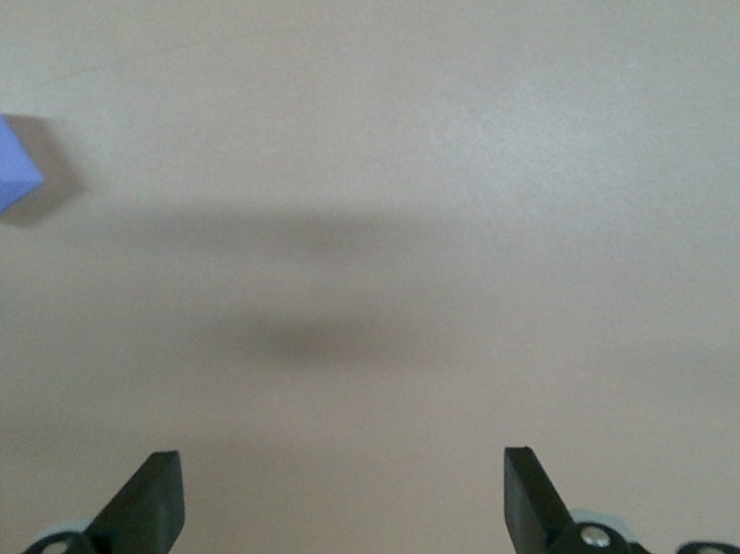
At what distance from the camera does pixel column 616, row 88 appear? Answer: 36.6 centimetres.
what's the real distance pixel column 149, row 515 to pixel column 105, row 519 Answer: 1.4 centimetres.
Give me the depth of pixel column 607, row 228. Answer: 38.3 centimetres.
Tell me if pixel column 149, row 515 is farther away than pixel column 103, row 345. Answer: No.
How far does pixel column 337, row 103 sit from pixel column 627, row 178? Answer: 21.1 centimetres.
Give me the depth of pixel column 105, row 519. Answer: 11.8 centimetres.
